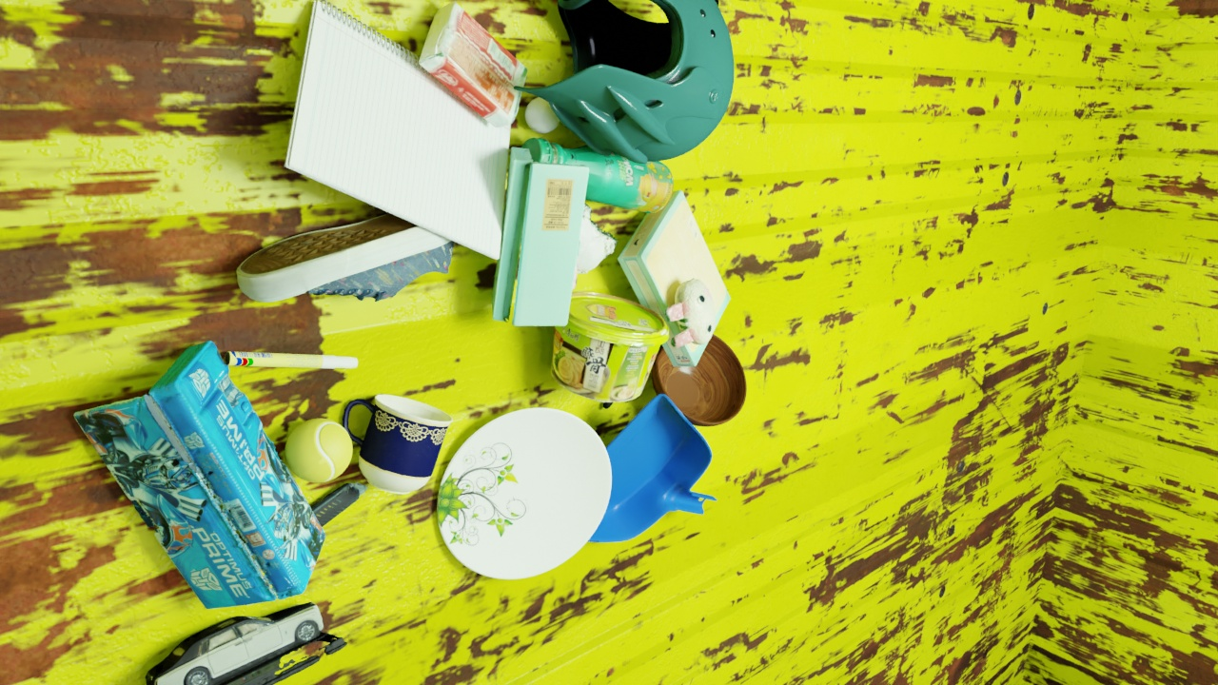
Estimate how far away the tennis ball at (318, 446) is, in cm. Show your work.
Edge pixels: (283, 452), (353, 452)
True size across the view ≈ 7.1 cm
Size in pixels = 353 − 283 = 70 px
Focal length ≈ 870 px
Depth = focal length × true size ÷ size in pixels = 870 × 7.1 ÷ 70 = 88.2 cm
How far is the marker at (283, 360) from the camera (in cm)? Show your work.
Edge pixels: (224, 358), (358, 362)
True size across the view ≈ 13.4 cm
Size in pixels = √((358 − 224)² + (362 − 358)²) = 134 px
Depth = focal length × true size ÷ size in pixels = 870 × 13.4 ÷ 134 = 87.0 cm
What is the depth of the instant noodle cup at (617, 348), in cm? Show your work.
Edge pixels: (628, 299), (581, 396)
True size across the view ≈ 13.2 cm
Size in pixels = √((628 − 581)² + (396 − 299)²) = 108 px
Depth = focal length × true size ÷ size in pixels = 870 × 13.2 ÷ 108 = 106.3 cm
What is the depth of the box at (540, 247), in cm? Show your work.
Edge pixels: (548, 163), (530, 326)
True size across the view ≈ 18.2 cm
Size in pixels = √((548 − 530)² + (326 − 163)²) = 164 px
Depth = focal length × true size ÷ size in pixels = 870 × 18.2 ÷ 164 = 96.5 cm
